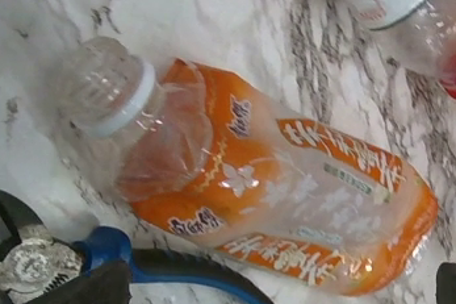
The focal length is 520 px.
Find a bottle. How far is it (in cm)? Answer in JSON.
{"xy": [220, 166], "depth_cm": 17.1}
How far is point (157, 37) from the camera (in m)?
0.202
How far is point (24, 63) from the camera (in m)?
0.170
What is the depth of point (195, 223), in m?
0.194
